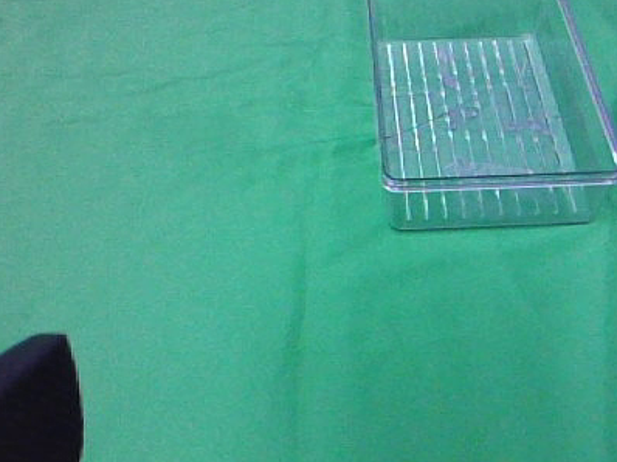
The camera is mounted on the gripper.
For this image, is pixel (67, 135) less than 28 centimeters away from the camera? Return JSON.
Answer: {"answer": false}
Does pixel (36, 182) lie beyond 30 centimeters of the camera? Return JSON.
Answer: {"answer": true}
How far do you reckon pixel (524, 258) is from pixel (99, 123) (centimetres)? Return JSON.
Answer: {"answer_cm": 28.3}
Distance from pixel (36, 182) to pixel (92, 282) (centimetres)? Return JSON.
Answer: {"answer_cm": 8.8}
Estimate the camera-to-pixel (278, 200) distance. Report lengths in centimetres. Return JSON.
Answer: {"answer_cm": 46.0}
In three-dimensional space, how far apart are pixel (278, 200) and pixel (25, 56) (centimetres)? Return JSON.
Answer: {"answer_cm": 22.7}
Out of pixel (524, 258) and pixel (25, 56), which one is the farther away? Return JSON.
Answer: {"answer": "pixel (25, 56)"}
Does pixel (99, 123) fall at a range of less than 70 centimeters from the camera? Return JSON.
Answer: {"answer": true}
